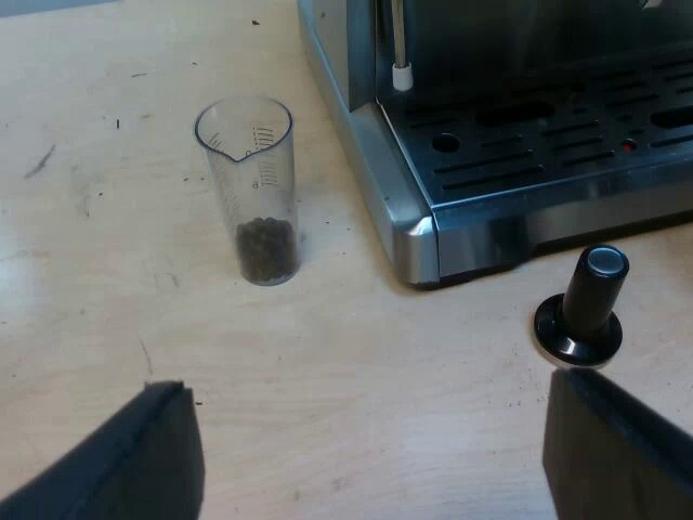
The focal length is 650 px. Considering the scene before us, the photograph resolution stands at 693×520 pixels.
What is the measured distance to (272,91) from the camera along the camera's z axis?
55.9cm

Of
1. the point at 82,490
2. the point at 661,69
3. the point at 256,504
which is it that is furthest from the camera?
the point at 661,69

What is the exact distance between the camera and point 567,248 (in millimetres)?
437

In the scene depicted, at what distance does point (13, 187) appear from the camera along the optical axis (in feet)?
1.60

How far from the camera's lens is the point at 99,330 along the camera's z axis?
0.40 meters

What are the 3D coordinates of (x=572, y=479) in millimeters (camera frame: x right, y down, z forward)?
(36, 33, 108)

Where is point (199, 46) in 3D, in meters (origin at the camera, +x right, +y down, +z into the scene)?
(-0.143, -0.211, 0.607)

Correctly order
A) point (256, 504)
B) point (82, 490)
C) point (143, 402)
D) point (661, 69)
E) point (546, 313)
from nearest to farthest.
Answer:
point (82, 490), point (143, 402), point (256, 504), point (546, 313), point (661, 69)

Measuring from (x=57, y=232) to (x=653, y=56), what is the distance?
0.44 meters

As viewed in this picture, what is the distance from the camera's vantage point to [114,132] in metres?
0.53

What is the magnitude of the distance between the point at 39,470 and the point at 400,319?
21.6 centimetres

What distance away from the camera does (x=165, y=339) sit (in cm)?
39.9

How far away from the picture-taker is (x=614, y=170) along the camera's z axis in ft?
1.33

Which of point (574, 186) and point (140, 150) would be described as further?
point (140, 150)

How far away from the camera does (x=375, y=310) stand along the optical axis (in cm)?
40.9

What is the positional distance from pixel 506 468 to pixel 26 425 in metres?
0.26

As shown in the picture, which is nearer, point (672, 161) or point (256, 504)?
point (256, 504)

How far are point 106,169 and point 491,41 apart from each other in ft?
0.97

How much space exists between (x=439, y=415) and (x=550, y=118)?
21.4 cm

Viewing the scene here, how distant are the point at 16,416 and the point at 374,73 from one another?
0.30 m

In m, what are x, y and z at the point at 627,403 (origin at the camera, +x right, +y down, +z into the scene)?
(0.041, 0.019, 0.099)

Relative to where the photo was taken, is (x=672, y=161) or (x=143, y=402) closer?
(x=143, y=402)

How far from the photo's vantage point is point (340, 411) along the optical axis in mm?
366
